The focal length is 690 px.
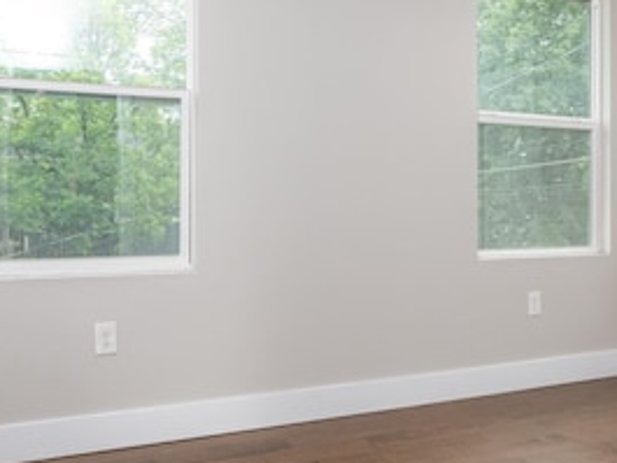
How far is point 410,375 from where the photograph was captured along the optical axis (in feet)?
11.0

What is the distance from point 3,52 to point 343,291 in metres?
1.68

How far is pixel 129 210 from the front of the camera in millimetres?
2970

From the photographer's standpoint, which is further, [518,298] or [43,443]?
[518,298]

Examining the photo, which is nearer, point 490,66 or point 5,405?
point 5,405

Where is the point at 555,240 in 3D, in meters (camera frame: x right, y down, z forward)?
(1.39, 0.05, 3.70)

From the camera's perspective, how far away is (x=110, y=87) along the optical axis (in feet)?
9.56

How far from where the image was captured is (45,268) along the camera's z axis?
9.43ft

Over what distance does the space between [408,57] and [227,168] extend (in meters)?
1.05

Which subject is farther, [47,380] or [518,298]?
[518,298]

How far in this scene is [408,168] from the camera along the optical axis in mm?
3328

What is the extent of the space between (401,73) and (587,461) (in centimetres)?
192

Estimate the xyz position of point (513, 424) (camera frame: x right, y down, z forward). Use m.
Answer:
(0.92, 0.86, 2.98)

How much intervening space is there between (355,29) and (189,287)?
1.39 m

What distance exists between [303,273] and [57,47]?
135 cm

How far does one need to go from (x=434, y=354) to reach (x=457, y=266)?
0.46 meters

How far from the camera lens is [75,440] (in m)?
2.86

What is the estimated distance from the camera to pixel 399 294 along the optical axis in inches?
131

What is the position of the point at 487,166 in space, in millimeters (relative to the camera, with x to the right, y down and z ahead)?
(963, -347, 3544)

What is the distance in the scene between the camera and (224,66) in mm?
3014

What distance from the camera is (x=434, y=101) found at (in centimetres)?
336
